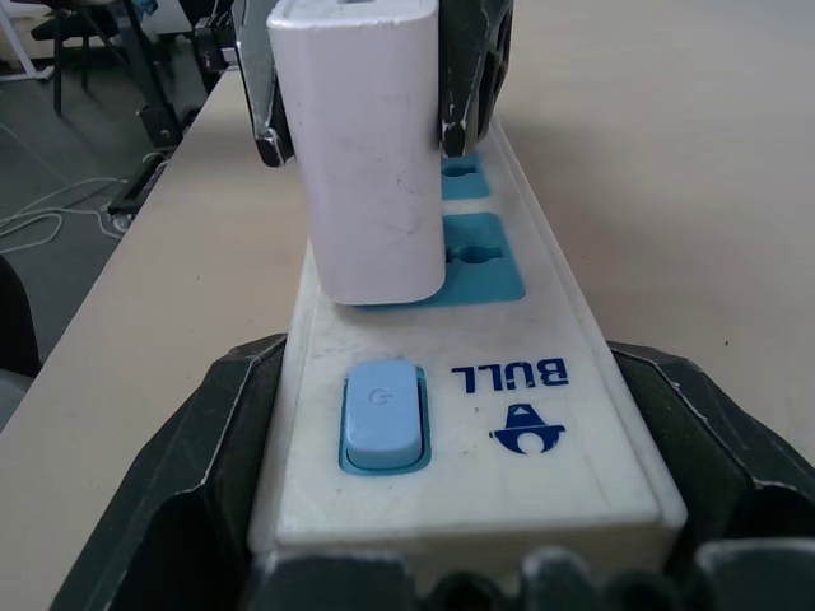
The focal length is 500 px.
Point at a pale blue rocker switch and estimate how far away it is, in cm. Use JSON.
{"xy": [383, 413], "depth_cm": 7.0}
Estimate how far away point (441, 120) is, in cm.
7.3
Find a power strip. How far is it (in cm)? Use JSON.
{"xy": [448, 383], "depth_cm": 7.8}
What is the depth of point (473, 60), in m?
0.07
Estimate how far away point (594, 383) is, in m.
0.08
